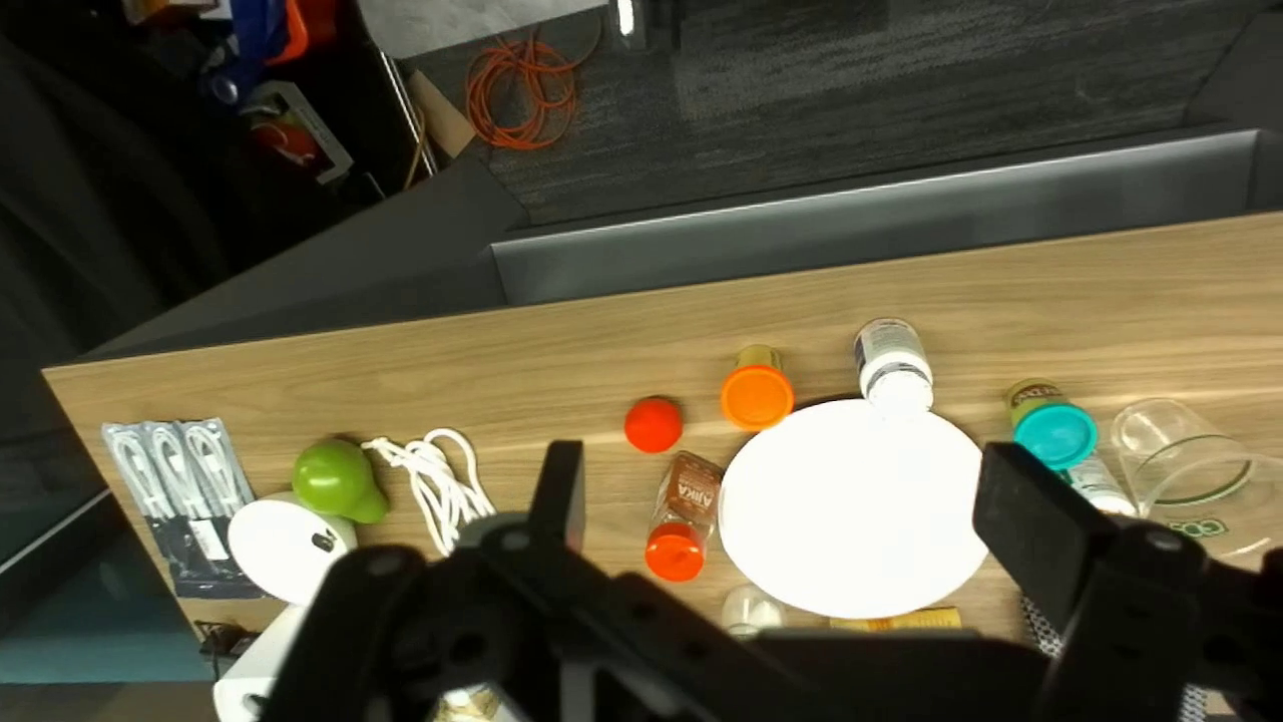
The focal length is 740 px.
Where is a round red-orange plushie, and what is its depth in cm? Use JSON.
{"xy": [654, 424], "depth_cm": 56.5}
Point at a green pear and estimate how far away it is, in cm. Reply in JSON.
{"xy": [339, 479], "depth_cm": 64.4}
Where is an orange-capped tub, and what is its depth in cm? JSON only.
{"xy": [756, 397], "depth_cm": 52.7}
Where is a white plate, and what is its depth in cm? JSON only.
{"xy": [852, 522], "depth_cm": 62.0}
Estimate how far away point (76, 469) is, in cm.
204.8
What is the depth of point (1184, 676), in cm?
8.1
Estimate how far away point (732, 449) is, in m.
0.611
